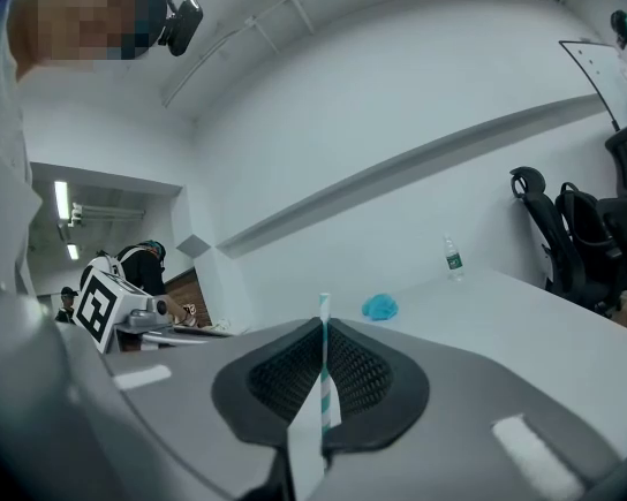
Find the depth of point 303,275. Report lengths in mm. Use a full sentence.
Point 303,275 has a depth from the camera of 1324 mm.
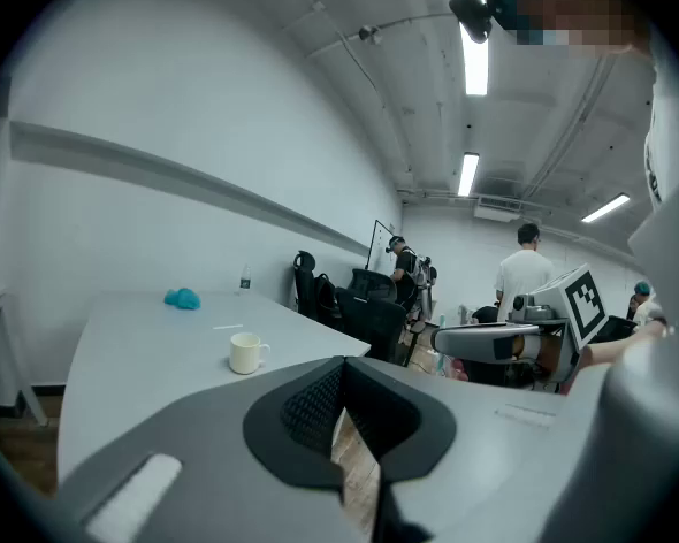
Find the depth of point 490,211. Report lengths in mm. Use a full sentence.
Point 490,211 has a depth from the camera of 2959 mm.
